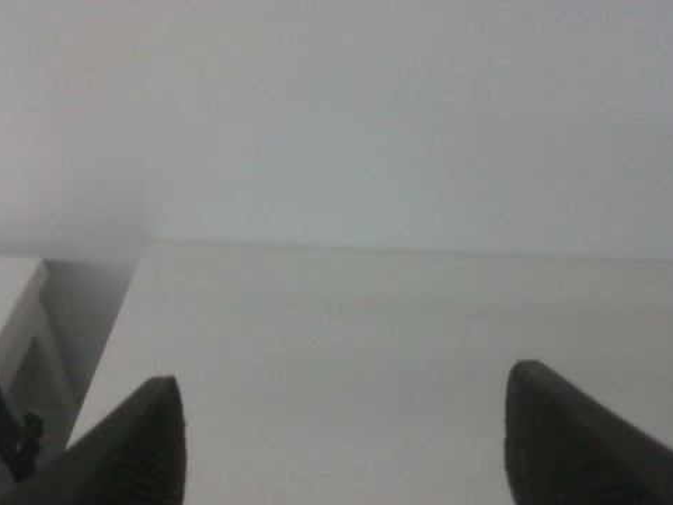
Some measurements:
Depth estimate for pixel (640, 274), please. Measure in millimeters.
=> 684 mm
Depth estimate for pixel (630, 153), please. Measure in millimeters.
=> 626 mm
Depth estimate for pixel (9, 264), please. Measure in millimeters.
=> 687 mm
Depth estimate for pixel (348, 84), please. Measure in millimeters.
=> 597 mm
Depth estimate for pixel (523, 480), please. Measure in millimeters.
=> 111 mm
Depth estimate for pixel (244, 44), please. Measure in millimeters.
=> 578 mm
